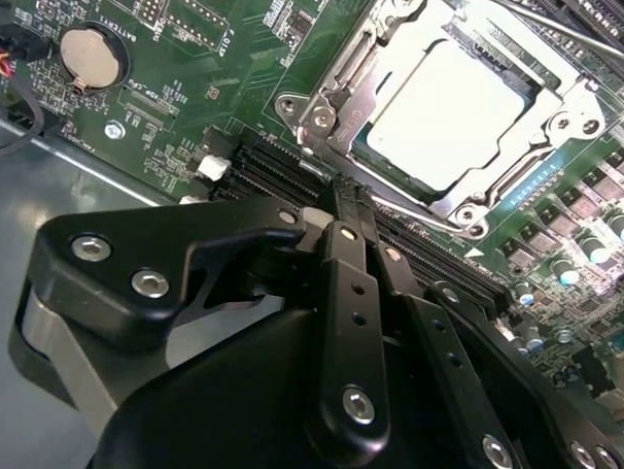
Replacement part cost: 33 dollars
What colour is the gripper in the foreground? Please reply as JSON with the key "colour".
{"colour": "black"}

From the spot located at <551, 111>, how far is the point at <593, 169> in millimetres? Return JSON.
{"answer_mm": 36}

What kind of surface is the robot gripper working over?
A computer circuit board

How far off is the spot located at <551, 111> from whoever took this picture in millimetres? Return JSON.
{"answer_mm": 135}

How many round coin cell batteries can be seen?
One

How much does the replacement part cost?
33 dollars

